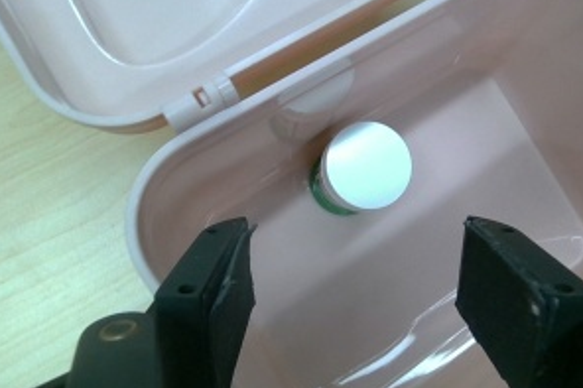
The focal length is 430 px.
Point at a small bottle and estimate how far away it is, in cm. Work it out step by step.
Location: (359, 178)
Endpoints: (327, 147), (398, 196)
Apparent size = sqrt((398 - 327)^2 + (196 - 147)^2) = 86 px
Actual size ≈ 3.9 cm
Distance from the camera = focal length * actual size / apparent size = 430 * 3.9 / 86 = 19.5 cm
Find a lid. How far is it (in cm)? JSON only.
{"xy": [132, 56], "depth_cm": 13.7}
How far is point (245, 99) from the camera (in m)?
0.113
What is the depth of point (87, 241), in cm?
22.4
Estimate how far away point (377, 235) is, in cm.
24.7
